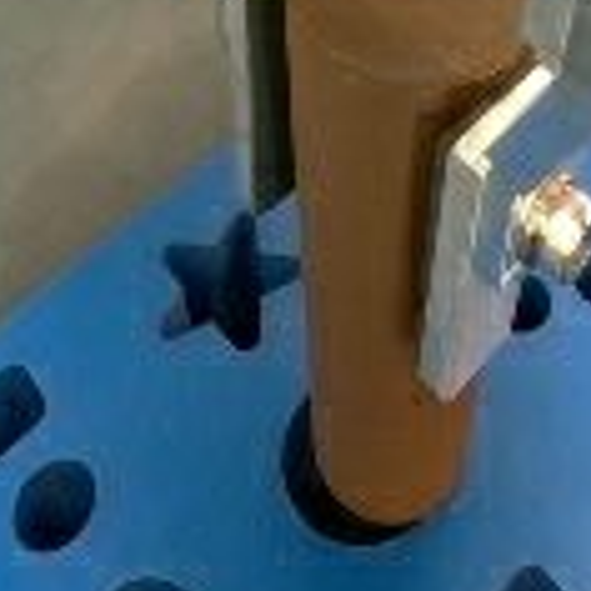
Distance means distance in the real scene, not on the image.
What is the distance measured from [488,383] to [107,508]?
104 mm

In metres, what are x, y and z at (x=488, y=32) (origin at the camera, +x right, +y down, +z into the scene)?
(0.031, -0.031, 0.127)

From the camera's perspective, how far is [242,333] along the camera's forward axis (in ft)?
0.900

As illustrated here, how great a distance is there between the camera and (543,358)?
213 millimetres

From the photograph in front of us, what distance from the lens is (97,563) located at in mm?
194

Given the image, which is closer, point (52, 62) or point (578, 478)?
point (578, 478)

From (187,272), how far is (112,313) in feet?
0.095

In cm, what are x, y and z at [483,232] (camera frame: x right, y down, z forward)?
(2.9, -0.7, 12.0)

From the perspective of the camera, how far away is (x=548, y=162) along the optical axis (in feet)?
0.373

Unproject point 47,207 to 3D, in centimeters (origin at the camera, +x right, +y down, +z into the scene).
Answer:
(-9.5, -2.5, 30.9)

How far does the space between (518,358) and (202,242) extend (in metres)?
0.102

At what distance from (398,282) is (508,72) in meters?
0.036

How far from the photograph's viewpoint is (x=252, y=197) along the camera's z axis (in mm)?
164

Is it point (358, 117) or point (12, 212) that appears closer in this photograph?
point (358, 117)

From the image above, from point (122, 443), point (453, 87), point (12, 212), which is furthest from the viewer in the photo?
point (12, 212)

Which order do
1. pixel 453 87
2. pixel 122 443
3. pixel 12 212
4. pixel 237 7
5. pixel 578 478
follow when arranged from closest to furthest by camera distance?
pixel 453 87
pixel 237 7
pixel 578 478
pixel 122 443
pixel 12 212

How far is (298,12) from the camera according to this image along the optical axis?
0.437 ft

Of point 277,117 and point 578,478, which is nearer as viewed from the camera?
point 277,117

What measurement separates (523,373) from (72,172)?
189 mm

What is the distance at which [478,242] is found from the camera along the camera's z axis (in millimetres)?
121

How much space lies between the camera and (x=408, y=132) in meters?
0.126

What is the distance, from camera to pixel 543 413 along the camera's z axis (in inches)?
7.99
